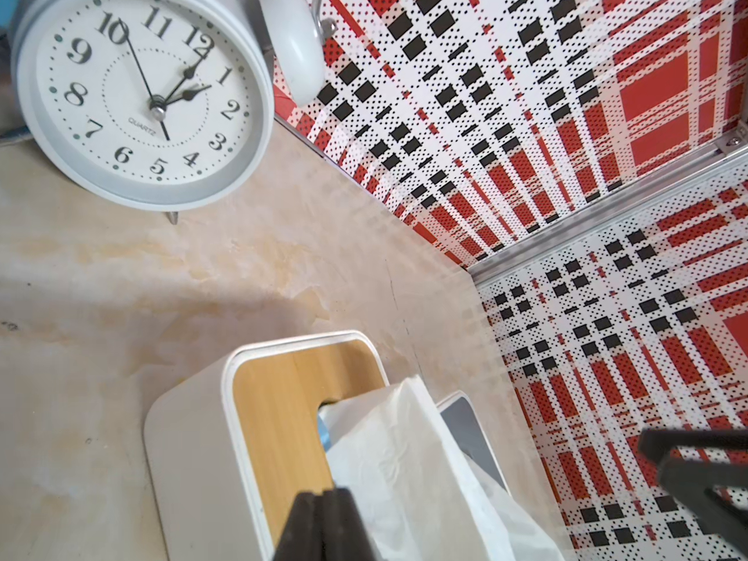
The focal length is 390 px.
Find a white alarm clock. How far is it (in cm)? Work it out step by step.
Position in the image: (144, 47)
Opposite edges: (13, 79), (323, 79)
Apparent size = 323 - 13 = 310 px
Actual size ~ 12.1 cm
Distance from the camera = focal length * actual size / apparent size = 390 * 12.1 / 310 = 15.2 cm
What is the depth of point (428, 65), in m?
0.454
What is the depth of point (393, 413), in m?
0.179
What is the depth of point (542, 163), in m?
0.609
